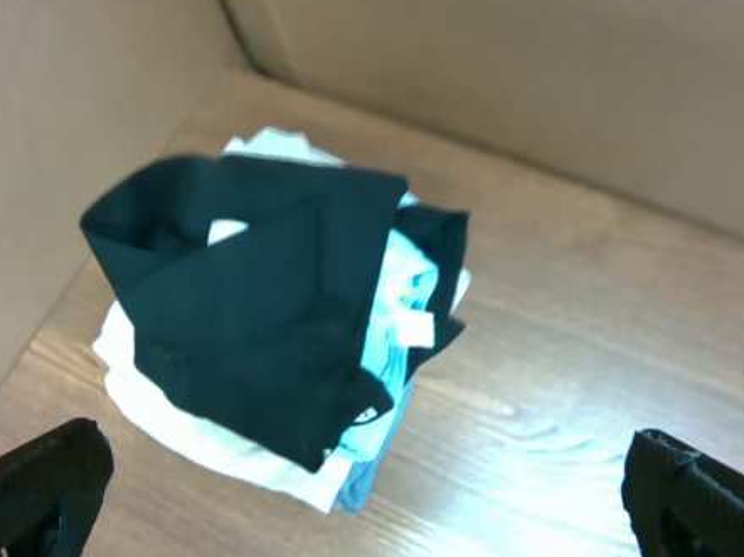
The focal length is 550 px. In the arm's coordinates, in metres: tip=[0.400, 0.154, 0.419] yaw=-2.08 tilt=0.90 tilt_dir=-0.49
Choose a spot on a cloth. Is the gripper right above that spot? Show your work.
Cloth: pixel (356, 490)
Spot straight below the gripper: (379, 499)
Offset right in the picture ≈ -0.020 m
Offset up in the picture ≈ 0.006 m
Picture right, in the arm's axes = (cos(yaw), sin(yaw)) = (cos(-2.08), sin(-2.08)) = (-0.487, -0.873)
Picture up, in the arm's axes = (-sin(yaw), cos(yaw)) = (0.873, -0.487)
Move = offset right × picture right + offset up × picture up = -0.020 × (-0.487, -0.873) + 0.006 × (0.873, -0.487) = (0.015, 0.015) m
New position = tip + move = (0.400, 0.154) + (0.015, 0.015) = (0.415, 0.169) m
Distance to move = √(0.015² + 0.015²) = 0.021 m
Lined up (within 0.02 m)? 0.021 ≥ 0.02, so no
